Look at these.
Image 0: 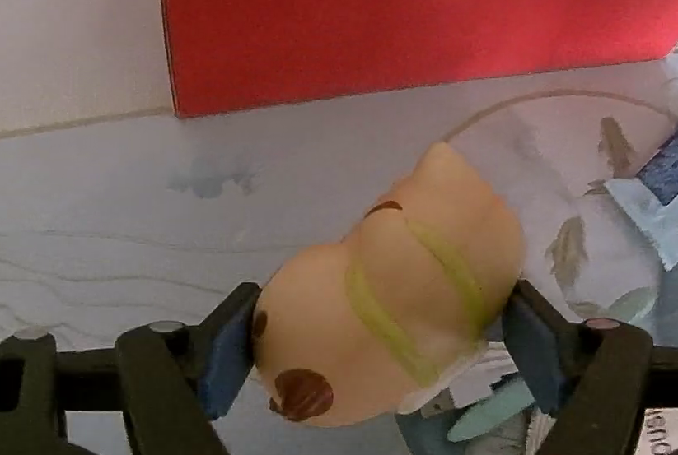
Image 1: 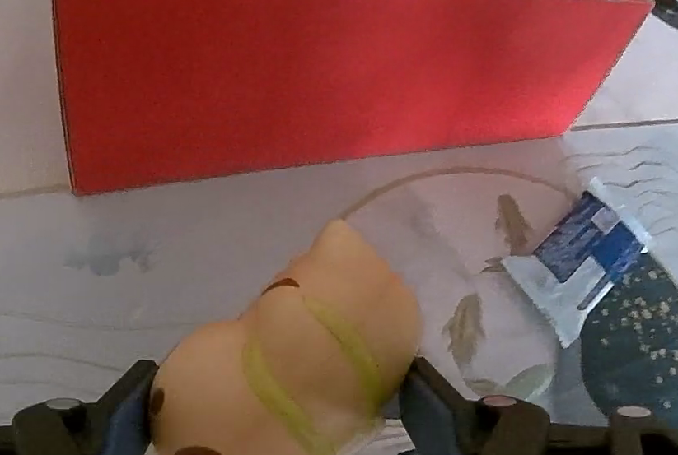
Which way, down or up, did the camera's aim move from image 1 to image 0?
down
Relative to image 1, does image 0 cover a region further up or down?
down
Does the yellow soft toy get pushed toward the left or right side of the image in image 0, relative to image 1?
right
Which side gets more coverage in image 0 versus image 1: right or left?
left
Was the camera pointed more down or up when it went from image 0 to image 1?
up
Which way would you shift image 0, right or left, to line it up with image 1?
left
